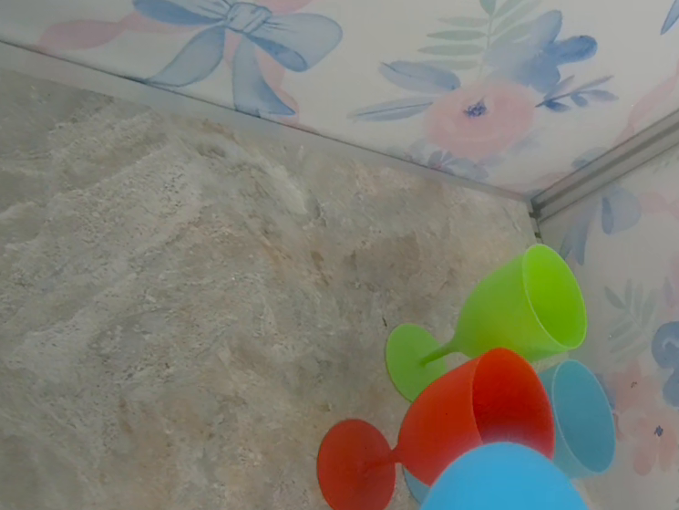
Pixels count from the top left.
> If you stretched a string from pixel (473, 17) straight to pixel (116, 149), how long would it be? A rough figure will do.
Approximately 28 cm
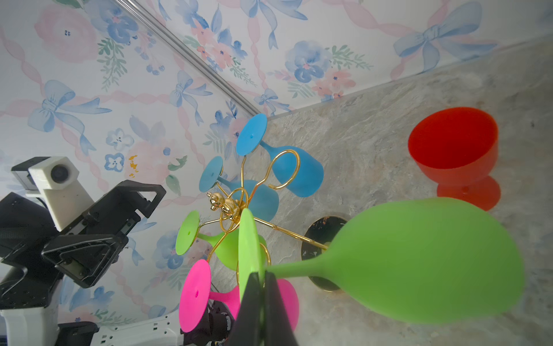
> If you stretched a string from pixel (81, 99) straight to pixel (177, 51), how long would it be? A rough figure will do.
Approximately 36 cm
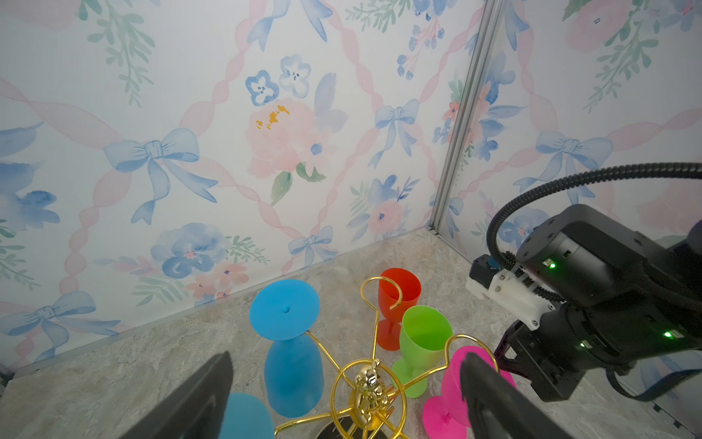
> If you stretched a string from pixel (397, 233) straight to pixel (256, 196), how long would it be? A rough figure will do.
Approximately 52 cm
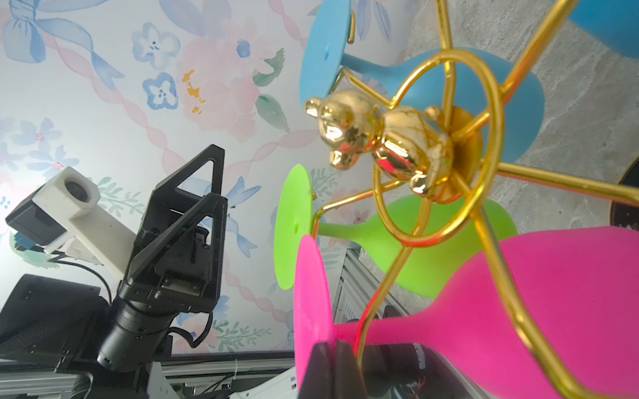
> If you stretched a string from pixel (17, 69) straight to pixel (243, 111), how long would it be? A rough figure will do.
Approximately 34 cm
